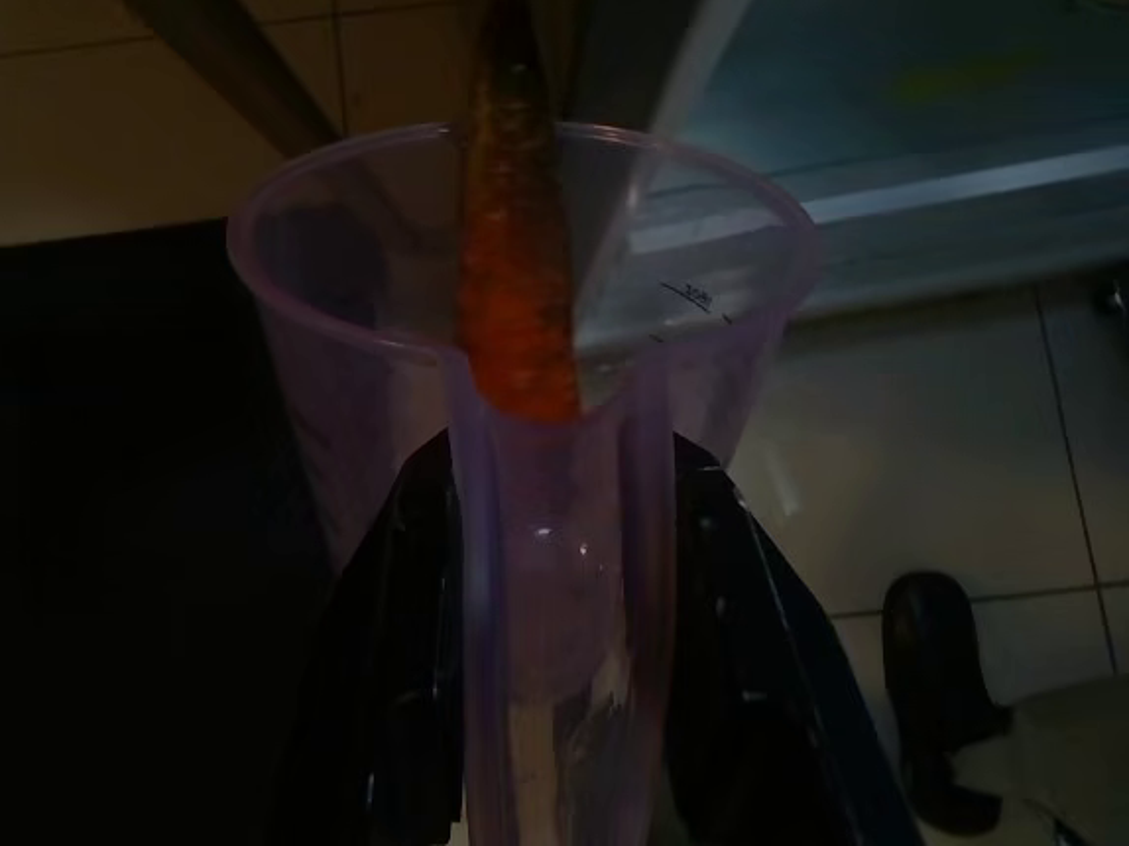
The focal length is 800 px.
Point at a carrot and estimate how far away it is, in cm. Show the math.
Position in the image: (514, 290)
Opposite edges: (462, 206), (562, 199)
Size in pixels = √((562 − 462)² + (206 − 199)²) = 100 px
True size ≈ 1.6 cm
Depth = focal length × true size ÷ size in pixels = 800 × 1.6 ÷ 100 = 12.8 cm
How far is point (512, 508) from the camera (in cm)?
8.9
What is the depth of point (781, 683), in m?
0.067
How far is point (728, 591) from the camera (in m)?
0.074
